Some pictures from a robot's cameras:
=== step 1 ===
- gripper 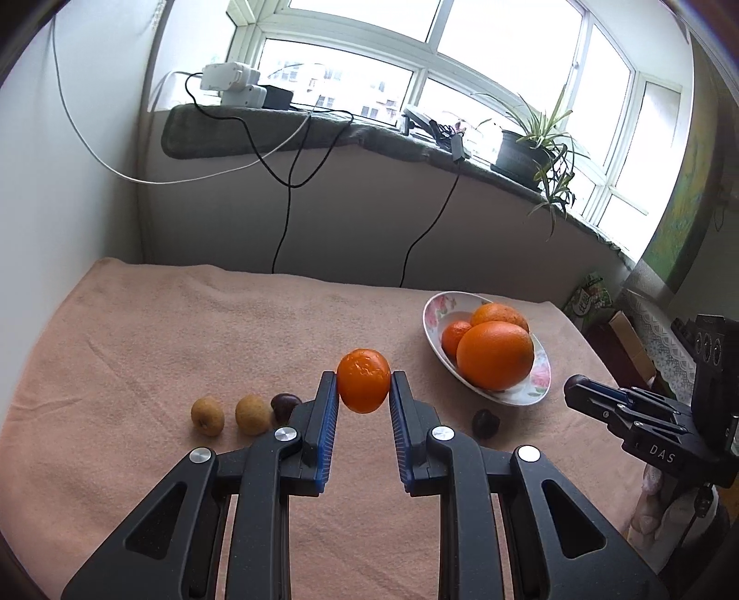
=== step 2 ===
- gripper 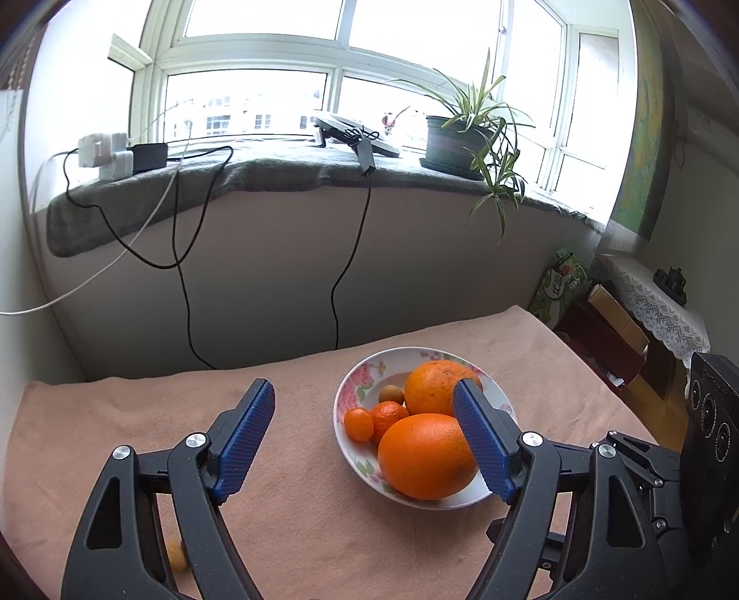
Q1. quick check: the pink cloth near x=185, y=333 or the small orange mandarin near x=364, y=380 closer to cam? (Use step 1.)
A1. Of the pink cloth near x=185, y=333 and the small orange mandarin near x=364, y=380, the one in front from the camera's view is the small orange mandarin.

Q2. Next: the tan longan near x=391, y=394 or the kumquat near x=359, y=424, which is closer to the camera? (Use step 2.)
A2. Comparing the tan longan near x=391, y=394 with the kumquat near x=359, y=424, the nearer to the camera is the kumquat.

